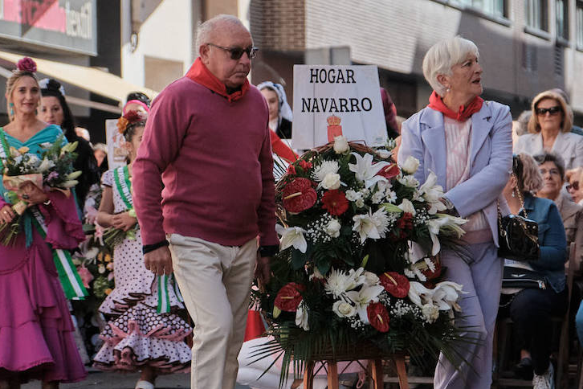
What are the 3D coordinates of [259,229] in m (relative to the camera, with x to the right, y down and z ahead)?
(-0.15, 0.17, 8.36)

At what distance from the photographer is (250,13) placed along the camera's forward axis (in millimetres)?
31297

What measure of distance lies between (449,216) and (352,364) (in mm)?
1835

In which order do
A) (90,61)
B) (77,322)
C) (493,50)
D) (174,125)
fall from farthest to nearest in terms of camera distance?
(493,50) > (90,61) > (77,322) > (174,125)

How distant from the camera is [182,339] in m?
12.8

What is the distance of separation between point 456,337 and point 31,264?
4.85 metres

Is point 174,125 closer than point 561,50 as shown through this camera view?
Yes

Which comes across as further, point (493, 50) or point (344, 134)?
point (493, 50)

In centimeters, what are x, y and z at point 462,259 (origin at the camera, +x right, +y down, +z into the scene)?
(83, 31, 849)

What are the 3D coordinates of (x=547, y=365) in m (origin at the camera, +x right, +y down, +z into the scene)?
(1.70, 1.14, 11.65)

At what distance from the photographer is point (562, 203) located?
12876mm

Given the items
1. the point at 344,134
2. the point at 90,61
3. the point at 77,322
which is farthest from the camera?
the point at 90,61

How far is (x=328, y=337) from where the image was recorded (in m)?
8.25

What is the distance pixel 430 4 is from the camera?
38.8 m

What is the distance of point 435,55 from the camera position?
28.2ft

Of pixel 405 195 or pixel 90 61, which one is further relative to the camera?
pixel 90 61

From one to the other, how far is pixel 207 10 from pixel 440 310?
2278 centimetres

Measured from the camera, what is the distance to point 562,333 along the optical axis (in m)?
11.9

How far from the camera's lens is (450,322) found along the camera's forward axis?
329 inches

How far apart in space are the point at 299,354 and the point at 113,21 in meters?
19.8

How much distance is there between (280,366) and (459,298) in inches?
82.7

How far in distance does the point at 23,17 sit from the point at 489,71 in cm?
2047

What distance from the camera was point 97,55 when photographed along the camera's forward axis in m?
27.4
